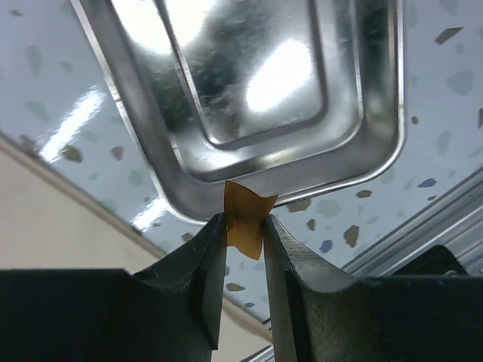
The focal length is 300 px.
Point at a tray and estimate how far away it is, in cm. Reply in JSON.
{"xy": [332, 170], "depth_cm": 21.1}
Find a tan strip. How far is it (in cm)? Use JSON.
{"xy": [248, 206], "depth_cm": 13.7}
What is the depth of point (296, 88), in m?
0.205
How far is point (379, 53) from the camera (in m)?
0.186
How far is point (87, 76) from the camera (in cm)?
19.0
